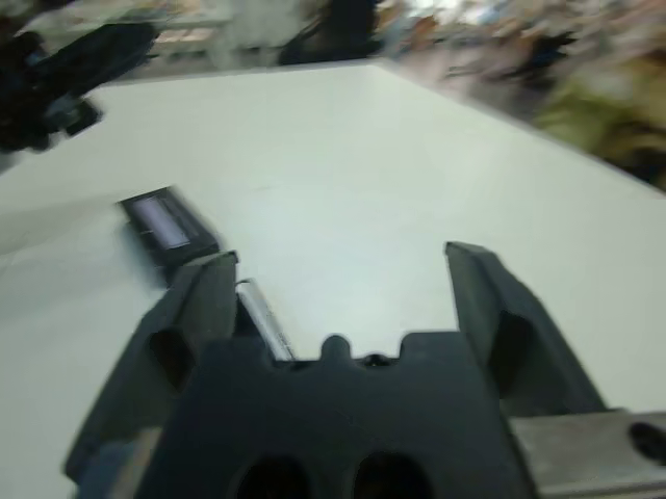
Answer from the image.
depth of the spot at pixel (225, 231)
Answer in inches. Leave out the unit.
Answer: 12
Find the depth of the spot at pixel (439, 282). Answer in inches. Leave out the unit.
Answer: 11
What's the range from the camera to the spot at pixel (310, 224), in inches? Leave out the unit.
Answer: 13
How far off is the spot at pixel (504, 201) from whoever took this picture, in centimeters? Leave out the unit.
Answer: 39
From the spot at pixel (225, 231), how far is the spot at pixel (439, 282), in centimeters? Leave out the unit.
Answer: 21
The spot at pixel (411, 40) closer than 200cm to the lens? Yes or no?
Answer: No
